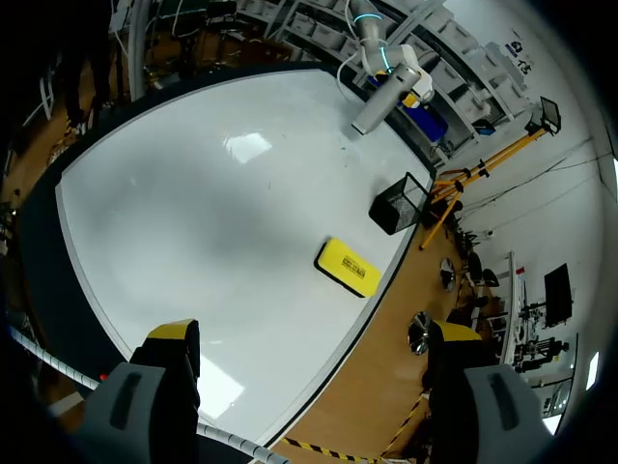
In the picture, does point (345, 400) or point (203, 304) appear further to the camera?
point (345, 400)

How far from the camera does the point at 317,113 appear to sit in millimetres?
449

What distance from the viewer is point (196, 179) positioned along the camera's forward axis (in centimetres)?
26.8

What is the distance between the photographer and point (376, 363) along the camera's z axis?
114.6cm

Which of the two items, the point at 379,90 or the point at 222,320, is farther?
the point at 379,90

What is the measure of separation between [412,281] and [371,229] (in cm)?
140.8

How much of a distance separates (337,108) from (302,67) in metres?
0.252

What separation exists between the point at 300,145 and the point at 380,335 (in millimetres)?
1309

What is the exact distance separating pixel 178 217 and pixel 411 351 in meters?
1.725

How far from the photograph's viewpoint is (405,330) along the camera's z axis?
1.343 meters

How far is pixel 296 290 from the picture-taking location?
11.22 inches

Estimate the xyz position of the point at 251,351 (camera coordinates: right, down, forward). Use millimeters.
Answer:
(-82, 150, 228)

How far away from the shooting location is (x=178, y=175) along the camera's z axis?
0.837 ft

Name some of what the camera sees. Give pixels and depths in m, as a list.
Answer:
- eraser (350, 268): 0.307 m
- whiteboard (194, 214): 0.252 m

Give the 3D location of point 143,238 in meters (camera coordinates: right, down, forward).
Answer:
(-0.234, 0.002, 0.206)

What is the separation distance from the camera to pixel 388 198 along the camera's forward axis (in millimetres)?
381

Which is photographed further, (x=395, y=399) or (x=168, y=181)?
(x=395, y=399)

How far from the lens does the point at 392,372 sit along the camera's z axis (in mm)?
1173
